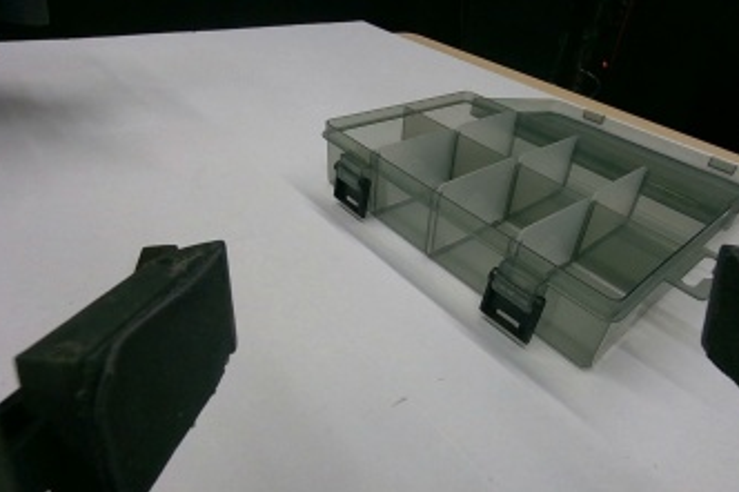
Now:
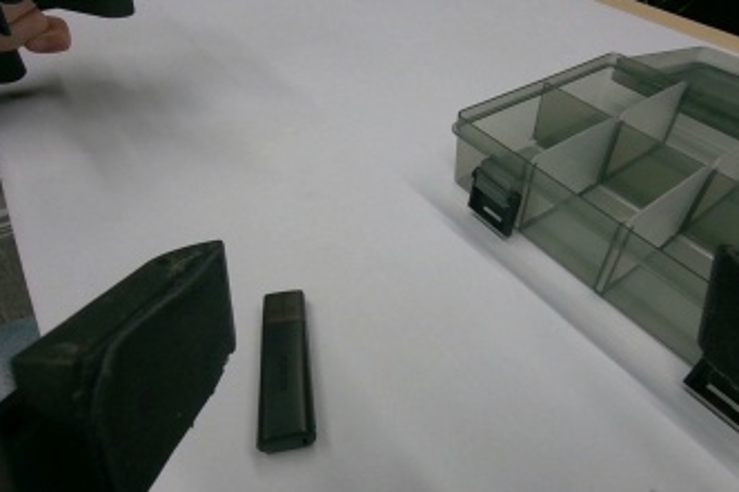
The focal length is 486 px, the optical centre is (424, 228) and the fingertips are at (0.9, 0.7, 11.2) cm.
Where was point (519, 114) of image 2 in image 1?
[385, 130]
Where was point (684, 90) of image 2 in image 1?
[515, 118]
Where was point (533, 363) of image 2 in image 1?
[365, 301]
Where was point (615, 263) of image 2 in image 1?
[435, 225]
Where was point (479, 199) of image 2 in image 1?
[343, 190]
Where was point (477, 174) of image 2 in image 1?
[338, 167]
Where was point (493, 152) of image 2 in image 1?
[351, 149]
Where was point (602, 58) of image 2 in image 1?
[458, 95]
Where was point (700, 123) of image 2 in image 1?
[531, 144]
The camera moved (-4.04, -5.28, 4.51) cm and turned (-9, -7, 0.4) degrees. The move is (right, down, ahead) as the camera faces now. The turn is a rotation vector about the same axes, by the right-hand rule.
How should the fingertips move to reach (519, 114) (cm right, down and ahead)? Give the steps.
In image 1: (385, 130)
Lens distortion: small
Without the rotation = (385, 130) rotated by (9, 7, -0.4) degrees = (443, 48)
Disparity in x = 443 - 519 = -76 px
Pixels from centre = 443 - 424 = 19 px
Depth = (focal length * move right - pixels from centre * move ahead) / disparity = (486 * (-4.04) - 19 * 4.51) / (-76) = (-1963.44 - 85.69) / (-76) = -2049.13 / (-76) = 27.0 cm
Right of the camera = (x - centre x) * depth / focal length = (519 - 424) * 27.0 / 486 = 5.3 cm
Down from the camera = (y - centre y) * depth / focal length = (114 - 228) * 27.0 / 486 = -6.3 cm
From the fingertips = (right, down, depth) - fingertips = (5.3, -6.3, 27.0) - (0.9, 0.7, 11.2) = (4.4, -7.0, 15.8) cm
Would closing now pinch that exact spot? no
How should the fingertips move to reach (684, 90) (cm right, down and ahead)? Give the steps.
In image 1: (515, 118)
Lens distortion: small
Without the rotation = (515, 118) rotated by (9, 7, -0.4) degrees = (584, 28)
Disparity in x = 584 - 684 = -100 px
Pixels from centre = 584 - 424 = 160 px
Depth = (focal length * move right - pixels from centre * move ahead) / disparity = (486 * (-4.04) - 160 * 4.51) / (-100) = (-1963.44 - 721.6) / (-100) = -2685.04 / (-100) = 26.9 cm
Right of the camera ≈ 14.6 cm
Down from the camera ≈ -7.7 cm
From the fingertips = (right, down, depth) - fingertips = (14.6, -7.7, 26.9) - (0.9, 0.7, 11.2) = (13.7, -8.4, 15.7) cm
Would closing now pinch that exact spot? no
